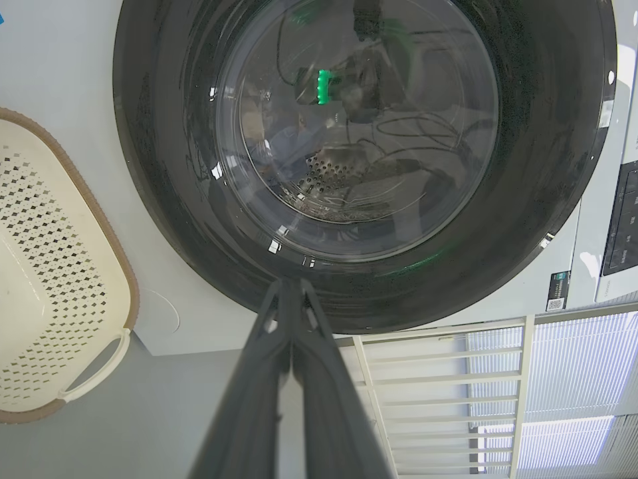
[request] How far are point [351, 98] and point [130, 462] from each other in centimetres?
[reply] 64.2 cm.
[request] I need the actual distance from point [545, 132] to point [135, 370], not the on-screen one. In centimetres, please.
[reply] 67.6 cm.
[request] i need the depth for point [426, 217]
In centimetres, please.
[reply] 37.4 cm.
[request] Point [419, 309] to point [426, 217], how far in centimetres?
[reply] 10.7 cm.
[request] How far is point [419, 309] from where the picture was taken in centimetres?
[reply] 39.0 cm.
